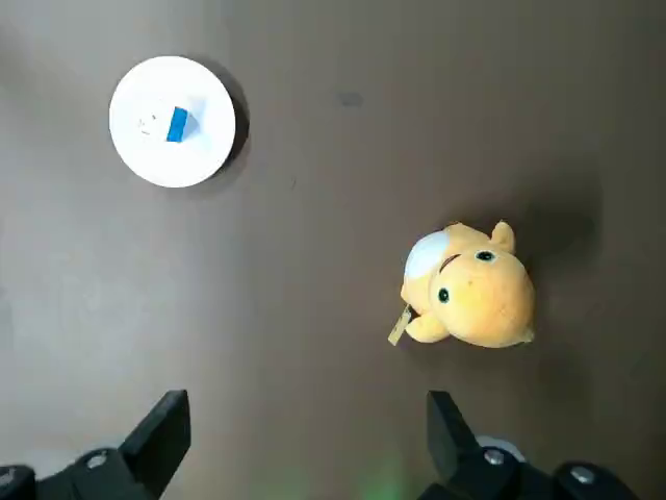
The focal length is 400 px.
[request] how much to nudge the hand left or right for the yellow plush toy
Answer in cm. Format: JSON Use signs: + is left.
[reply] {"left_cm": -14.6}
[request] Robot, how far forward along the gripper's pointing direction is the yellow plush toy from your fingertips in cm? Format: JSON
[reply] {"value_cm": 26.1}
